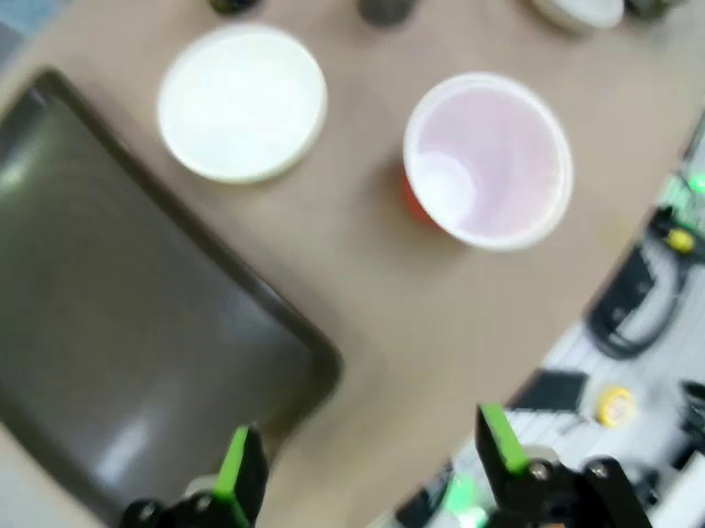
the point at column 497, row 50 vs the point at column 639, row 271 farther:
the point at column 639, row 271
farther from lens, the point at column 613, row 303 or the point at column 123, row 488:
the point at column 613, row 303
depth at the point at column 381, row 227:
303 mm
